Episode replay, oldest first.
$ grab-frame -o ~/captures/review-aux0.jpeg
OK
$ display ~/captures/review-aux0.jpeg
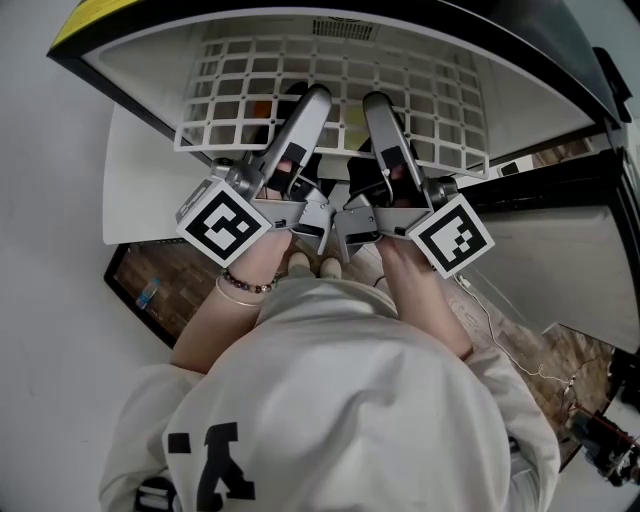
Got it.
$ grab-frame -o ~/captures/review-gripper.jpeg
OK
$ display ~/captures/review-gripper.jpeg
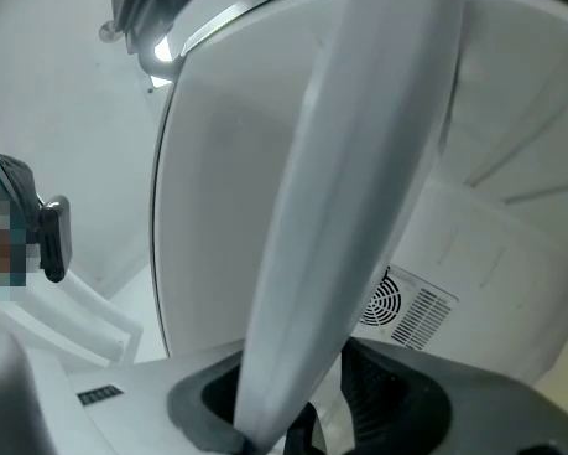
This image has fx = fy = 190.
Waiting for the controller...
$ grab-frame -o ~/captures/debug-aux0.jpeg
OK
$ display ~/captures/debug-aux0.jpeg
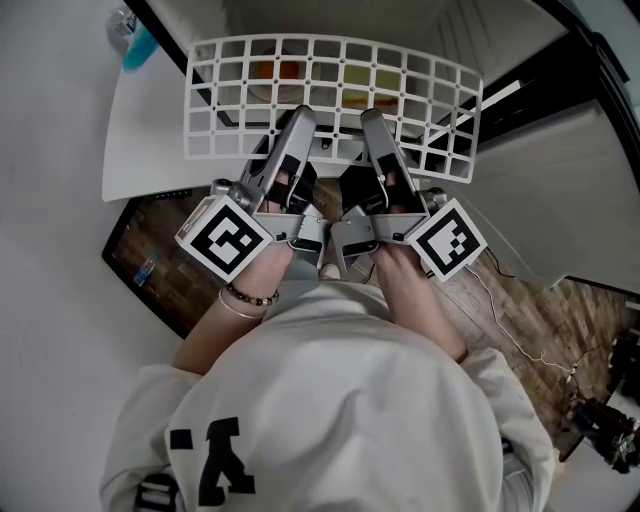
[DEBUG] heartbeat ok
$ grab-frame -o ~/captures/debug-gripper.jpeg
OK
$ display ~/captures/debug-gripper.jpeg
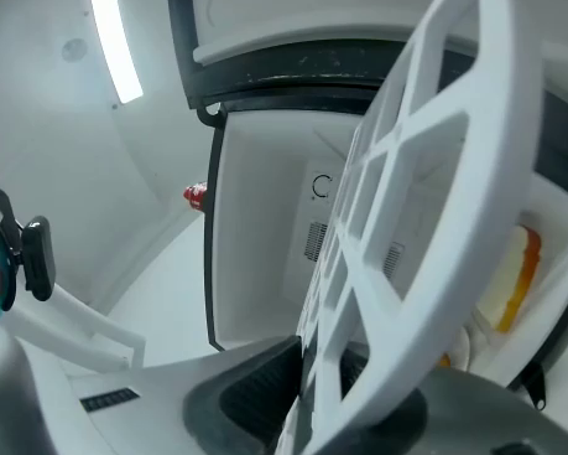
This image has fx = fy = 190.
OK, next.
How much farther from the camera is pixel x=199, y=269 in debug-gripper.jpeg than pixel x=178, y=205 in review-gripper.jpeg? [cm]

98.0 cm.

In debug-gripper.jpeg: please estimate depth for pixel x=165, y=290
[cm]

About 106.4 cm.

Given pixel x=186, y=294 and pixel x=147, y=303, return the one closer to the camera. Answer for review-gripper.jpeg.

Pixel x=186, y=294.

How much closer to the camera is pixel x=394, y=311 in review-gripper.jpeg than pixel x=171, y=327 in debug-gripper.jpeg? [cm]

66.4 cm.

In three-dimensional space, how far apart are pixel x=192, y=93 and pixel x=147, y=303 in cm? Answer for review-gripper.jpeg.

About 140.4 cm.

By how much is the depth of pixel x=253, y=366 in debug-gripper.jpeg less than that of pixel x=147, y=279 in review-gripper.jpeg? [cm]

118.1 cm.

